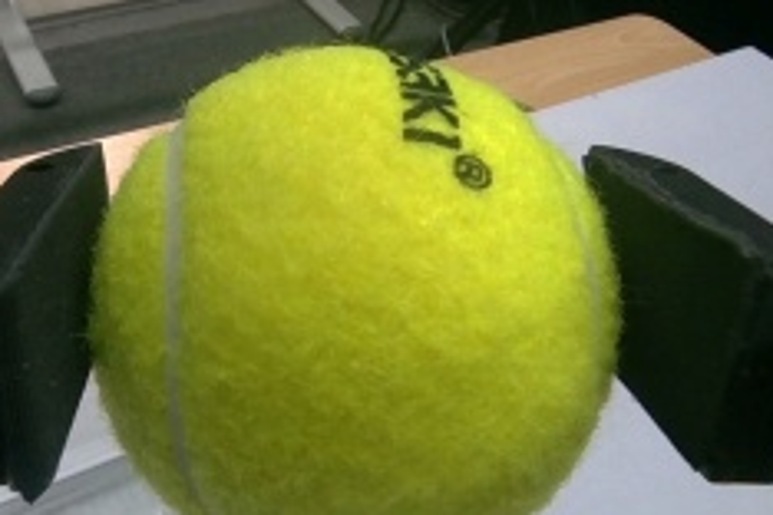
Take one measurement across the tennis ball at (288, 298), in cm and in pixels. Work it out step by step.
Real size: about 6.6 cm
Edges: (100, 249), (608, 382)
Size in the image = sqrt((608 - 100)^2 + (382 - 249)^2) = 525 px
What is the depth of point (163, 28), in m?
1.79
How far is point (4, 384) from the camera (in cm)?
7.9
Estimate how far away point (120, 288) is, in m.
0.09
